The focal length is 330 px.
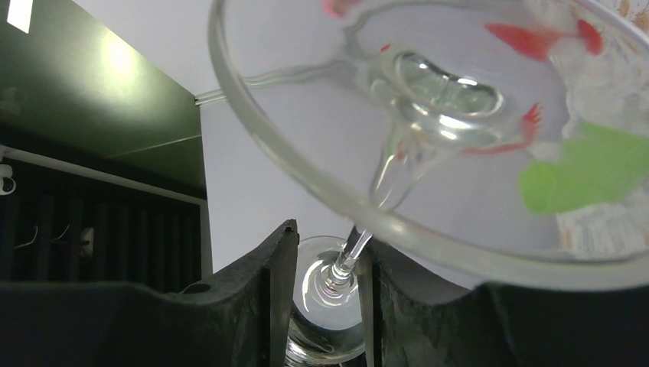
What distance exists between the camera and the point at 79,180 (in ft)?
6.051

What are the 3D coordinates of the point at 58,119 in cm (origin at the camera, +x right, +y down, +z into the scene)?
(-124.7, -31.4, 151.5)

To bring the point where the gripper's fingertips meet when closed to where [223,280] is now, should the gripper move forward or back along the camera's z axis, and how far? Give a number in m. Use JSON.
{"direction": "back", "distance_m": 0.067}

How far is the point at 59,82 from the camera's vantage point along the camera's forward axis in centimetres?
128.5

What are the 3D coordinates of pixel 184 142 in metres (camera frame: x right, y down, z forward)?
(-0.767, -0.240, 1.771)

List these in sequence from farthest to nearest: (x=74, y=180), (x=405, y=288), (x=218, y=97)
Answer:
(x=74, y=180) > (x=218, y=97) > (x=405, y=288)

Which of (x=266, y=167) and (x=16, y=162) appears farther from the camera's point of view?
(x=16, y=162)

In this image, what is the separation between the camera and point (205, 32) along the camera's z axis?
829 millimetres

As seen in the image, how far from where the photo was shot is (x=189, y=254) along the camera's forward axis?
2335 millimetres

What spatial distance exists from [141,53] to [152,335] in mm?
1050

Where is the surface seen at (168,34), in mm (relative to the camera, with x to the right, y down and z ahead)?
(-399, -385, 824)

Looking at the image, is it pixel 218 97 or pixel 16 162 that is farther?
pixel 16 162

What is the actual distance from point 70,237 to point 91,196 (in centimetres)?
24.8

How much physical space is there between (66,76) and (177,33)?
75.9 cm

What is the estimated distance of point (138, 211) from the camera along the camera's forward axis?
2.074 metres

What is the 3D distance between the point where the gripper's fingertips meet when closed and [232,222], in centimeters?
92.7

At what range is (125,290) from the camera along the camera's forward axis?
3.4 centimetres

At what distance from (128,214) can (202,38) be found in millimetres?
1569

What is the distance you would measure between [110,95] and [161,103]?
0.195m

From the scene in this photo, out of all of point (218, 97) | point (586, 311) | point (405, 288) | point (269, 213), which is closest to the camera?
point (586, 311)

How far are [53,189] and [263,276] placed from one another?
7.135 feet

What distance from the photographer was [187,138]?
1.738 metres

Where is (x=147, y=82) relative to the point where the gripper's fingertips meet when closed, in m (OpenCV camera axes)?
(-0.717, -0.437, 1.156)

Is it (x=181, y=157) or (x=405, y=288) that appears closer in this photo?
(x=405, y=288)

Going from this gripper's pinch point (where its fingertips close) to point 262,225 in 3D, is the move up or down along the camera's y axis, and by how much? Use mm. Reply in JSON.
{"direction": "down", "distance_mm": 95}

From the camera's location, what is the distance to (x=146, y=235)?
2.091 metres

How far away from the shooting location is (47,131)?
63.56 inches
